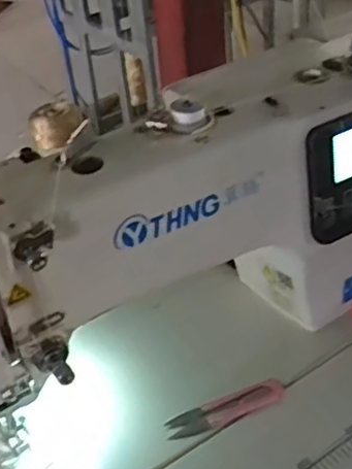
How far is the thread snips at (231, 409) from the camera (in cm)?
53.8
